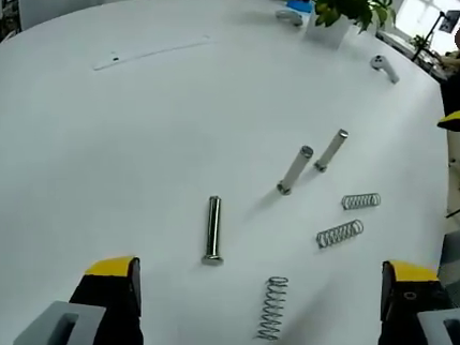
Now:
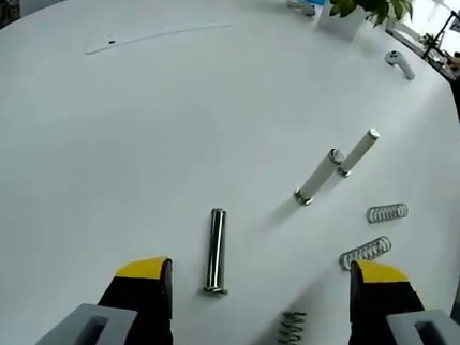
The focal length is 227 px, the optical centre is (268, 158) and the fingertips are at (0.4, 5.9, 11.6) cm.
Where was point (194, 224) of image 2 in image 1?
[192, 213]
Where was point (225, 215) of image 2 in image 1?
[221, 202]
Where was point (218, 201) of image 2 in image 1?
[214, 192]
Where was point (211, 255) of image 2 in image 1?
[210, 233]
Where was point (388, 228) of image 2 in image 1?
[362, 214]
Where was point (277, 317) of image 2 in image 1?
[263, 284]
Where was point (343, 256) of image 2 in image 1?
[320, 235]
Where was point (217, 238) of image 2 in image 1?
[214, 219]
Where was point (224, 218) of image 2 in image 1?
[220, 203]
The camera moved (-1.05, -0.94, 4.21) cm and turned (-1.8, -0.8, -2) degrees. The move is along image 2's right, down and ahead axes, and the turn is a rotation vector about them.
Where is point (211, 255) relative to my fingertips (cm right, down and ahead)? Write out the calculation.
Same point in image 1: (210, 233)
Lens distortion: too large to triangulate
Depth by eye: about 13.0 cm
Right of the camera: about -3.5 cm
Down from the camera: about 6.1 cm
From the fingertips = (right, down, depth) - fingertips = (-3.5, 6.1, 13.0) - (0.4, 5.9, 11.6) = (-3.9, 0.2, 1.4) cm
Would the fingertips close on that exact spot? maybe
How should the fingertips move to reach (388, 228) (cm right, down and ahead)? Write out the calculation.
Same point in image 1: (362, 214)
Lens distortion: too large to triangulate
Depth by eye: about 19.9 cm
Right of the camera: about 12.2 cm
Down from the camera: about 7.1 cm
From the fingertips = (right, down, depth) - fingertips = (12.2, 7.1, 19.9) - (0.4, 5.9, 11.6) = (11.8, 1.2, 8.3) cm
Would the fingertips close on that exact spot? no
